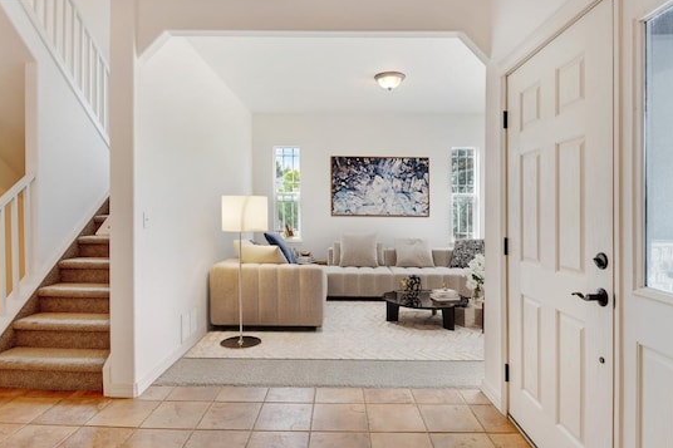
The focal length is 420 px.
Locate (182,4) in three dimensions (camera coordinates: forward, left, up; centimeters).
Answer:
(265, 100, 142)

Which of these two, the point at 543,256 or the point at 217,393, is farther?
the point at 217,393

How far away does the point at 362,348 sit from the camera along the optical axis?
12.1ft

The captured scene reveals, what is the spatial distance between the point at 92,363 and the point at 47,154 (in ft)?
5.88

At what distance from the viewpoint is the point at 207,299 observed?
4232 millimetres

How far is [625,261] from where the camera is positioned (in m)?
1.49

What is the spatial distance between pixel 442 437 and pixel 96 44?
15.4 feet

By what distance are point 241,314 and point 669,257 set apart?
11.2 feet

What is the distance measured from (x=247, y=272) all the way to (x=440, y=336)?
1974mm

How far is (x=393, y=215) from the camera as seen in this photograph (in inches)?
265

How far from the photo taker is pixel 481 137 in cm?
667

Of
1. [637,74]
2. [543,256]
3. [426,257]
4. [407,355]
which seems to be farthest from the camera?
[426,257]

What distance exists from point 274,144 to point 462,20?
4437 millimetres

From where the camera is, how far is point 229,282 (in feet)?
13.8

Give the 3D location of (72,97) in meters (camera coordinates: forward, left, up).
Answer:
(3.70, 2.38, 1.15)

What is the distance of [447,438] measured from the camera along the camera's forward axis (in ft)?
7.28

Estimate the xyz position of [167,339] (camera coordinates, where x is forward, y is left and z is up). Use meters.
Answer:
(3.22, 1.30, -0.89)

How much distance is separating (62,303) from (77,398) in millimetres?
938

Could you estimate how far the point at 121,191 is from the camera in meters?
2.66

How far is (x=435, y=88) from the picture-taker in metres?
5.25

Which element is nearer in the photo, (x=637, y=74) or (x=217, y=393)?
(x=637, y=74)

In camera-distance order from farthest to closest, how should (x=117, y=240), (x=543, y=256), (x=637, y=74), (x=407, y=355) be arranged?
1. (x=407, y=355)
2. (x=117, y=240)
3. (x=543, y=256)
4. (x=637, y=74)
